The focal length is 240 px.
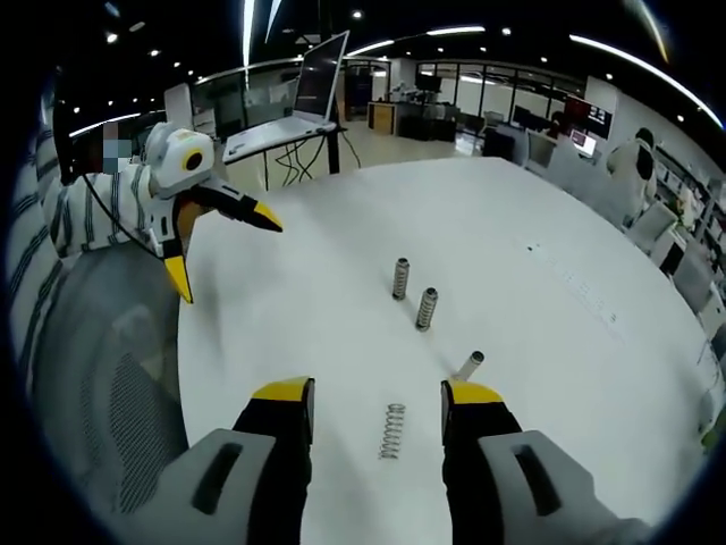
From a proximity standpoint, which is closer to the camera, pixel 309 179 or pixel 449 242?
pixel 449 242

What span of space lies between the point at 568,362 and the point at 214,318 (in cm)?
46.2

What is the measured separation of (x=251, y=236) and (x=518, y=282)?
1.508 feet

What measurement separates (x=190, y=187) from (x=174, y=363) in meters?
0.228

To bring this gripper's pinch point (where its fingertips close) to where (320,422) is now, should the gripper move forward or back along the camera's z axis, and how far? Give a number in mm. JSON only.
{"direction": "forward", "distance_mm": 60}

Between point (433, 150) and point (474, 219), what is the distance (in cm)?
392.2

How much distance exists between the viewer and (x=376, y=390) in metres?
0.211

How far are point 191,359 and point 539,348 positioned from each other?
426 millimetres

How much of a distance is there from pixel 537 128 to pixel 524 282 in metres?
5.517

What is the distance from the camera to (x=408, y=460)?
0.527 feet

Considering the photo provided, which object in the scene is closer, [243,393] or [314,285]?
[243,393]

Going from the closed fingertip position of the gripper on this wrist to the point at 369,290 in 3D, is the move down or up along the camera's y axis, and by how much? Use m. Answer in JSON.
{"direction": "up", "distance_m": 0.046}

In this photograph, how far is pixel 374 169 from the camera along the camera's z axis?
25.26 inches

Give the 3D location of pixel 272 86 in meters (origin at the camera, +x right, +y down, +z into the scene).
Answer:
(-2.418, -4.603, 4.060)

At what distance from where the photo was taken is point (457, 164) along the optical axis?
0.732 metres

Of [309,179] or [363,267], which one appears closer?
[363,267]

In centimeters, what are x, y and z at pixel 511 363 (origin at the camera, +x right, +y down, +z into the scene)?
(15.4, 9.7, 22.4)

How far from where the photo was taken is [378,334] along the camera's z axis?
0.258 m

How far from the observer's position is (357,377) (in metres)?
0.221

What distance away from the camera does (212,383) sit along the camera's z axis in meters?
0.201

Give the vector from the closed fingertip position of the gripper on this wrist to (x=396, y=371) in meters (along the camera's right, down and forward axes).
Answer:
(0.019, 0.032, 0.100)

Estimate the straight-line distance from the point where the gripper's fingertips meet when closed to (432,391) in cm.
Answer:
11.1

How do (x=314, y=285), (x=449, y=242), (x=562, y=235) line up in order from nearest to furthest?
(x=314, y=285) < (x=449, y=242) < (x=562, y=235)

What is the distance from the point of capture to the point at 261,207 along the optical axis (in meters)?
0.274

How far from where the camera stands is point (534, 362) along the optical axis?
8.74 inches

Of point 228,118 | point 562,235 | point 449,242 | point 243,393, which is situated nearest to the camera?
point 243,393

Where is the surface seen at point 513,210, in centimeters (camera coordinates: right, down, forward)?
(33.8, -16.1, 49.2)
